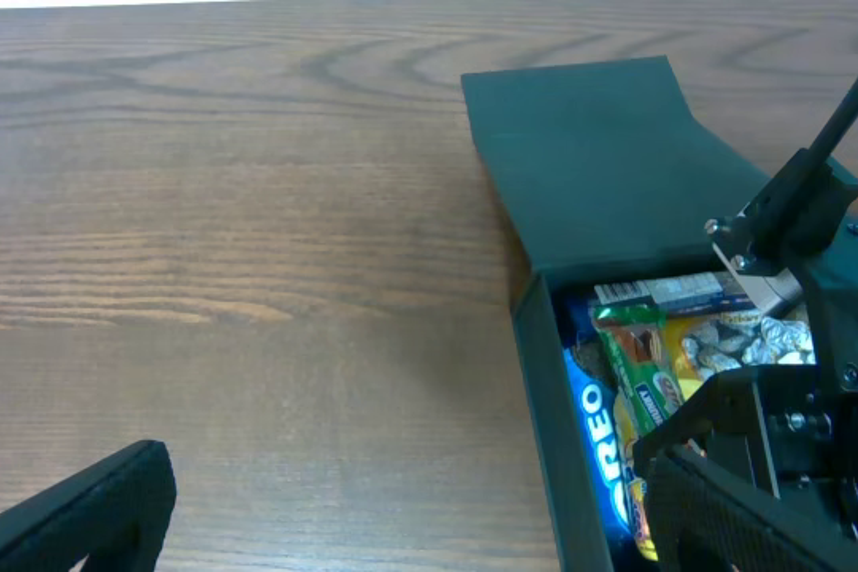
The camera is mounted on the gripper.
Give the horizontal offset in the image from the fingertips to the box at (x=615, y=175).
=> right 163 millimeters
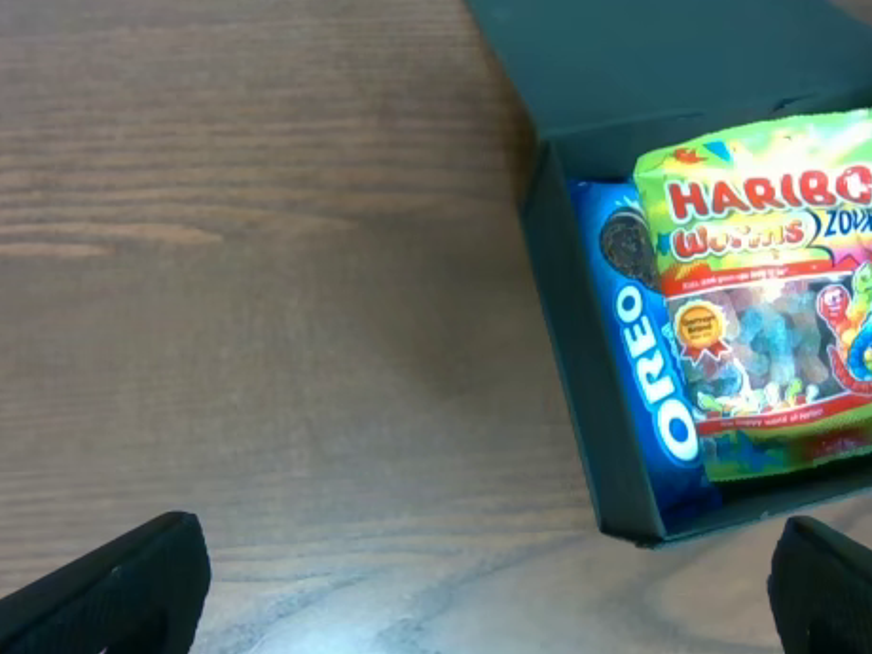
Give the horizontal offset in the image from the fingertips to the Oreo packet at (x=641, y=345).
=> right 76 millimeters
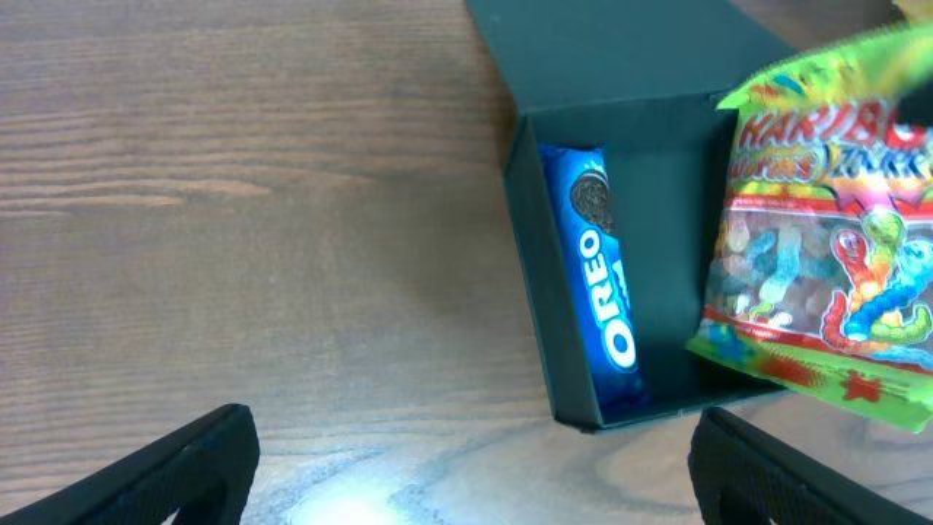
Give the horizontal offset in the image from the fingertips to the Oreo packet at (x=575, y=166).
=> right 69 millimeters
